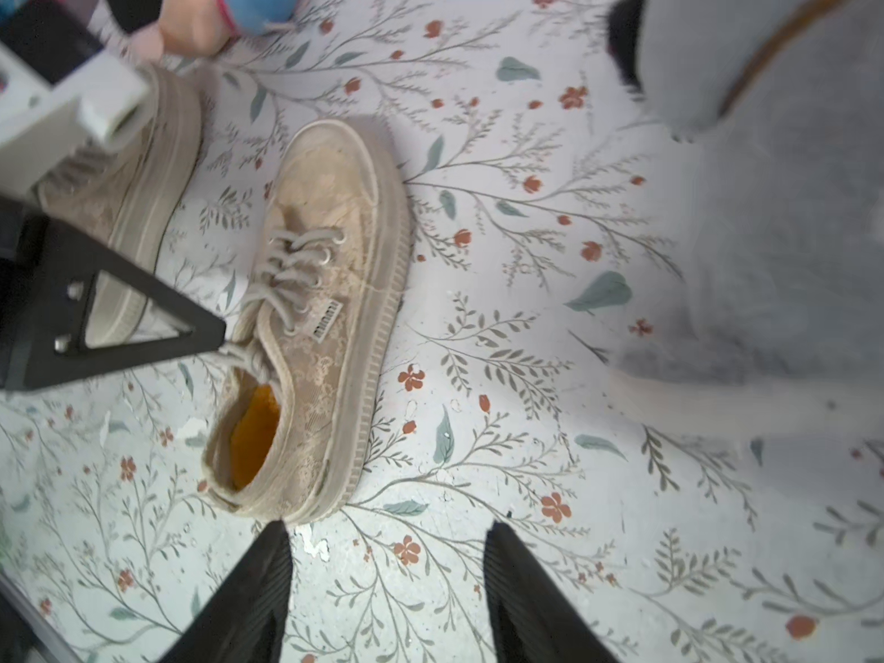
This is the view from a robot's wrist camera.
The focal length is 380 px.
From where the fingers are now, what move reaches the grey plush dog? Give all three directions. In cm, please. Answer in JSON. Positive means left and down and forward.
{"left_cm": -13.7, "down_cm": -10.0, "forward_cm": 8.7}
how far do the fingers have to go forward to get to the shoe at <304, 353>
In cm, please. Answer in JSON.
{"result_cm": 11.5}
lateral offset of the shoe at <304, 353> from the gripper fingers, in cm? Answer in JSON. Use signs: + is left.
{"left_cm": 4.7}
